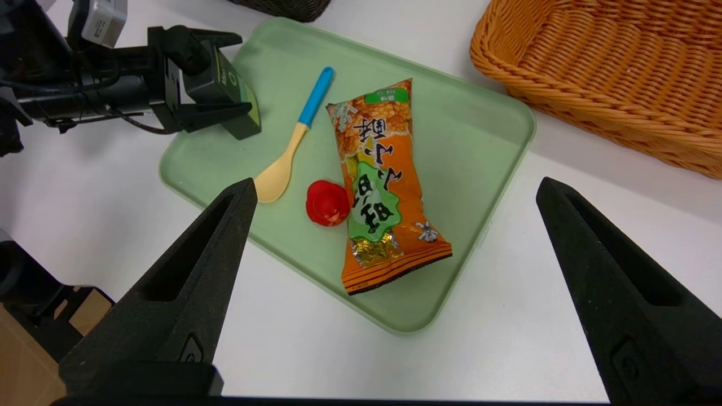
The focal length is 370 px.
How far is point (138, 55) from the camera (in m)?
0.356
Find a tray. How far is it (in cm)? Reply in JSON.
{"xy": [475, 126], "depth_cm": 39.2}
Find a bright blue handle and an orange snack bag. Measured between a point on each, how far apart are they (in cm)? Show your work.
Bright blue handle: pixel (317, 96), depth ≈ 43.0 cm
Orange snack bag: pixel (397, 244), depth ≈ 32.2 cm
Gap across the image ≈ 18.3 cm
Depth gap = 43.0 - 32.2 = 10.8 cm
Straight-line distance = √(gap across the image² + depth gap²) = √(18.3² + 10.8²) = 21.2 cm
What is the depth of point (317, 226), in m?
0.394
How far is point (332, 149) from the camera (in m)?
0.420
